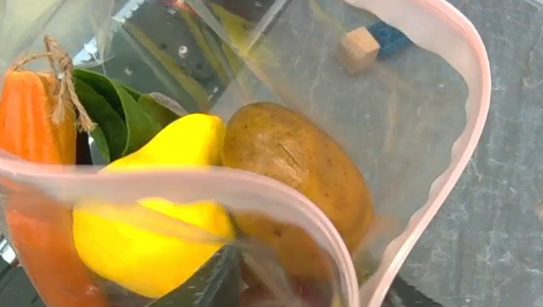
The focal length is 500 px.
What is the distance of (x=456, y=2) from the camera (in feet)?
1.924

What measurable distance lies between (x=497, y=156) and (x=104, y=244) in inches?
16.78

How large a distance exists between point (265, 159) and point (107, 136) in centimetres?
8.4

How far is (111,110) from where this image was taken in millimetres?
233

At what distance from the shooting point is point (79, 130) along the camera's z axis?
0.220 metres

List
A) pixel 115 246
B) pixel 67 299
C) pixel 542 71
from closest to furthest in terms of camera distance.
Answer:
1. pixel 115 246
2. pixel 67 299
3. pixel 542 71

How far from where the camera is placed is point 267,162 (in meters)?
0.193

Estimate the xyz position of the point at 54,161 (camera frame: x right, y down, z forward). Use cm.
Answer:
(-8.6, 0.4, 20.2)

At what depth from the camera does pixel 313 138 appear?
0.200m

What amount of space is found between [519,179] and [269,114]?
0.381m

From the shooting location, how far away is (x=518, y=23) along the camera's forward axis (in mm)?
585

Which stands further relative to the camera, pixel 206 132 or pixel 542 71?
pixel 542 71

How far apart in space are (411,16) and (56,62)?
0.142 metres

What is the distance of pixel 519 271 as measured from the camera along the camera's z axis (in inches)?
17.45

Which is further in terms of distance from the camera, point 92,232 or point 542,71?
point 542,71

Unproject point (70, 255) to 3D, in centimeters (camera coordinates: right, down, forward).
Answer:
(-8.2, 4.2, 20.6)

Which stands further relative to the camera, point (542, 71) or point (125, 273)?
point (542, 71)

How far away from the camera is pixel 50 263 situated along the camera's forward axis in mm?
208

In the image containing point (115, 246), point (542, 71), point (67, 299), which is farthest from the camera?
point (542, 71)

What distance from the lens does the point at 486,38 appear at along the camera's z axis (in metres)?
0.568

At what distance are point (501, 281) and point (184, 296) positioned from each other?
41.7cm

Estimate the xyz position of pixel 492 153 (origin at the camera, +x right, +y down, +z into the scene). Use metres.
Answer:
(0.228, 0.000, 0.499)
